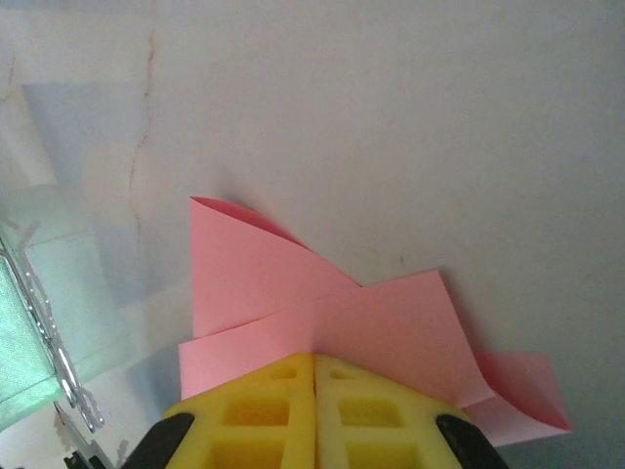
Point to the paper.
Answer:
(292, 294)

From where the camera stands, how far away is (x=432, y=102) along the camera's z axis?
53mm

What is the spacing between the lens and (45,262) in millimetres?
290

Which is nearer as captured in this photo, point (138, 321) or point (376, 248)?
point (376, 248)

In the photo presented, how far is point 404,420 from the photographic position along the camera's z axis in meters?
0.064

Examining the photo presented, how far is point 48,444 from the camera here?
66.7 centimetres

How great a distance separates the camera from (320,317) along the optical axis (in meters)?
0.083

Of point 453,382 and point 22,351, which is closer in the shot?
point 453,382

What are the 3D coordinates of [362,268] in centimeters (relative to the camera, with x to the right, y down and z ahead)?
(1.0, 0.6, 7.3)

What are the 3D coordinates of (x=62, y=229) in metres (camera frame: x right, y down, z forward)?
(-0.144, -0.003, 0.220)

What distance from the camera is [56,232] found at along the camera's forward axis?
23.1 cm

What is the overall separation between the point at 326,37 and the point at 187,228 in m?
0.073

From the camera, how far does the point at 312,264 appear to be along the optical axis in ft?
0.263

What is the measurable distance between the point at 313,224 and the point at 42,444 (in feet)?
2.726

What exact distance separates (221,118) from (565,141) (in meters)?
0.067

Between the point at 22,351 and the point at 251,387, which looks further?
the point at 22,351

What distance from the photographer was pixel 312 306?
0.084 m

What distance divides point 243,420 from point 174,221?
6.8 centimetres
